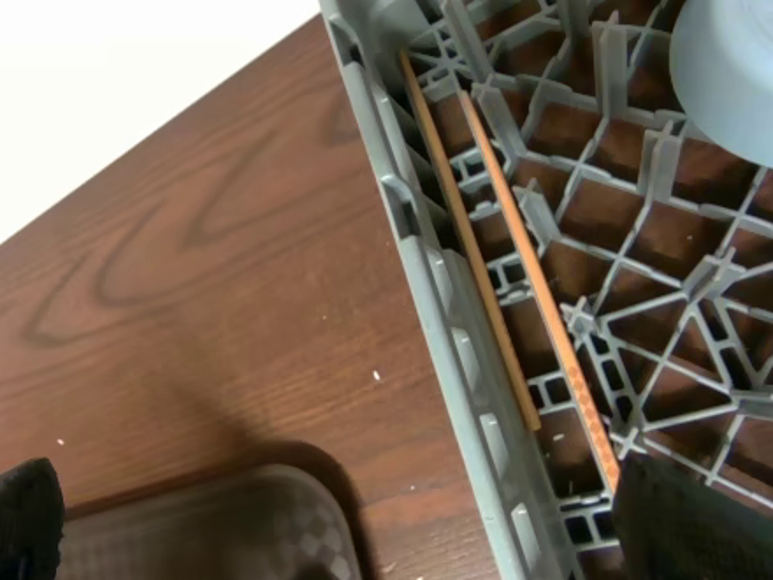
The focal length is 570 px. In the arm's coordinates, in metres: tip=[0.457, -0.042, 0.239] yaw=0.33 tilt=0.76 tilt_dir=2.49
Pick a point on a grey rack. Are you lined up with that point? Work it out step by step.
Grey rack: at (605, 36)
Spot straight below the gripper: (525, 437)
Error right in the picture ≈ 0.049 m
Error up in the picture ≈ 0.167 m
Picture right, in the arm's axes = (cos(yaw), sin(yaw)) = (cos(0.33), sin(0.33)) = (0.946, 0.324)
Picture up, in the arm's axes = (-sin(yaw), cos(yaw)) = (-0.324, 0.946)
Move = error right × picture right + error up × picture up = 0.049 × (0.946, 0.324) + 0.167 × (-0.324, 0.946) = (-0.008, 0.174) m
Target = tip + move = (0.457, -0.042) + (-0.008, 0.174) = (0.449, 0.132) m
Distance to move = √((-0.008)² + 0.174²) = 0.174 m
Lined up (within 0.02 m)? 0.174 ≥ 0.02, so no
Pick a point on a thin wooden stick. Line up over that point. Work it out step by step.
Thin wooden stick: at (519, 387)
Spot straight below the gripper: (525, 437)
Error right in the picture ≈ -0.006 m
Error up in the picture ≈ 0.023 m
Picture right, in the arm's axes = (cos(yaw), sin(yaw)) = (cos(0.33), sin(0.33)) = (0.946, 0.324)
Picture up, in the arm's axes = (-sin(yaw), cos(yaw)) = (-0.324, 0.946)
Move = error right × picture right + error up × picture up = -0.006 × (0.946, 0.324) + 0.023 × (-0.324, 0.946) = (-0.013, 0.020) m
Target = tip + move = (0.457, -0.042) + (-0.013, 0.020) = (0.444, -0.022) m
Distance to move = √((-0.013)² + 0.020²) = 0.024 m
Lined up already (within 0.02 m)? 0.024 ≥ 0.02, so no
